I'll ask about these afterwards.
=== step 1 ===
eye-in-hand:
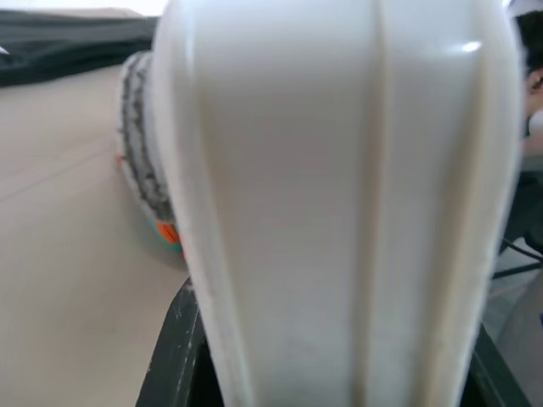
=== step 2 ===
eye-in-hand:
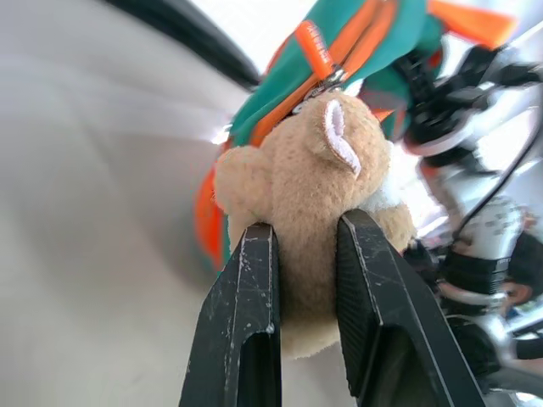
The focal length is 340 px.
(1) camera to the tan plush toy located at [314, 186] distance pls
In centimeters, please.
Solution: 8.4 cm
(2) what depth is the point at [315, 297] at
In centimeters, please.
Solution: 8.1 cm
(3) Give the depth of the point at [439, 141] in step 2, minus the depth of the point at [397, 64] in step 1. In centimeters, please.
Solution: 22.1 cm
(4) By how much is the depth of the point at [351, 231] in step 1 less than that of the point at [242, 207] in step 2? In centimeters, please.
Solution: 3.9 cm
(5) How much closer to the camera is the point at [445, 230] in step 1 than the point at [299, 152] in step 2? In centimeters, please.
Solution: 3.4 cm
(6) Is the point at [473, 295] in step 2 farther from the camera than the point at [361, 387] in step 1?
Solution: yes
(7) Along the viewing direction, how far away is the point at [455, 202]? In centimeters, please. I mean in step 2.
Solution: 31.2 cm
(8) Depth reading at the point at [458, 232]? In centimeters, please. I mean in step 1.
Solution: 5.5 cm
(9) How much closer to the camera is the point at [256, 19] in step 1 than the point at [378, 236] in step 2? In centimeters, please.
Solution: 2.4 cm
